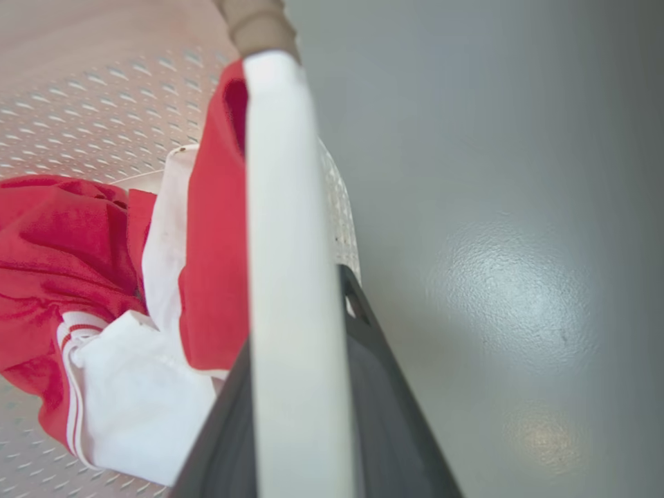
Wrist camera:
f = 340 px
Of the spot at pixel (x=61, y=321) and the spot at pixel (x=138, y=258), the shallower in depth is the spot at pixel (x=61, y=321).
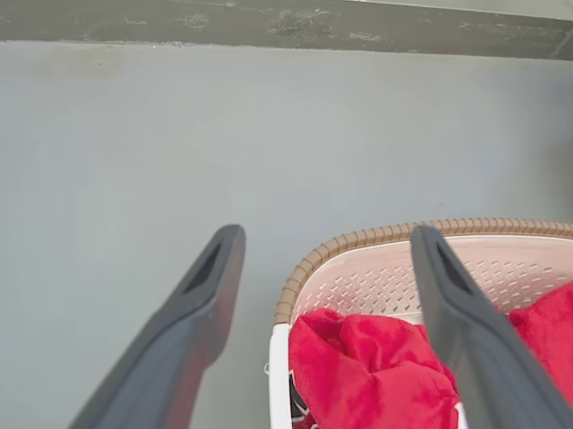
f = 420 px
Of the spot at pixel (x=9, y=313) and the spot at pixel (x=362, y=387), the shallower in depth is the spot at pixel (x=362, y=387).
